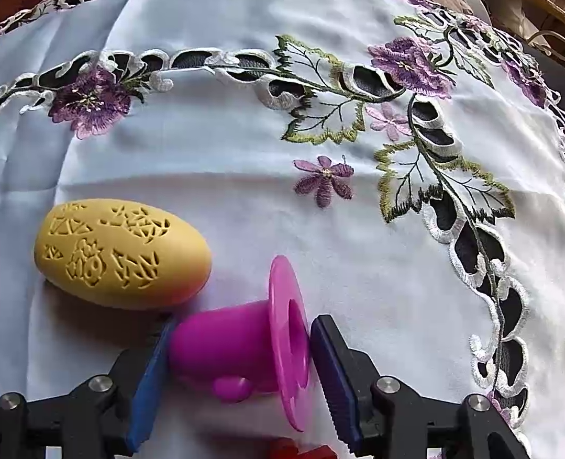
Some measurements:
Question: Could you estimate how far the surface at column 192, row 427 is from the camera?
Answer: 10.2 cm.

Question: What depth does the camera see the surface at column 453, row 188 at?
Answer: 15.7 cm.

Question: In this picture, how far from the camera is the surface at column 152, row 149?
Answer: 14.5 cm.

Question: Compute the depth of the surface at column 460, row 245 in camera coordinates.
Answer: 14.4 cm.

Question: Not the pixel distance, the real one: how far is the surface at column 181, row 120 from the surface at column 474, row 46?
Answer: 26.9 cm.

